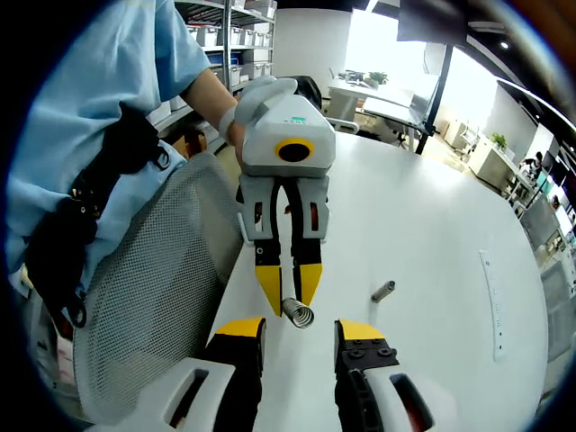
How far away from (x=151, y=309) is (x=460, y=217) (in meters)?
0.721

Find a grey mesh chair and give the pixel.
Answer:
(154, 298)

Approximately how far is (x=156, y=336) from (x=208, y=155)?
283 mm

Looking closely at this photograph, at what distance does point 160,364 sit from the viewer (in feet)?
0.536

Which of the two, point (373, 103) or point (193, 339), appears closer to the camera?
point (193, 339)

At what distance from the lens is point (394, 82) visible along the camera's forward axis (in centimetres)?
252.8

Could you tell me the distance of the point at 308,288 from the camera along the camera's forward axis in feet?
0.521

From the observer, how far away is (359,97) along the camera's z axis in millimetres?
1633

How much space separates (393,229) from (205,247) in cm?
36.2

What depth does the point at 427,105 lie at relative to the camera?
0.548 meters

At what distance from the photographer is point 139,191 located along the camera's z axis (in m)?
0.168

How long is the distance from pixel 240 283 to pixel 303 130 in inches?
9.36

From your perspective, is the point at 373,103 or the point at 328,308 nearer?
the point at 328,308

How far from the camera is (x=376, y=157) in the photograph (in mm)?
541

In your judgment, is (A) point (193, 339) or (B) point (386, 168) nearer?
(A) point (193, 339)

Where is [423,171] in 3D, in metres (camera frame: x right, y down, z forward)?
(0.434, -0.198, 0.526)

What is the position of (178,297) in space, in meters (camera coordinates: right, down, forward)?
(-0.176, 0.102, 0.233)

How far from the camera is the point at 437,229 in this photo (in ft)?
1.206
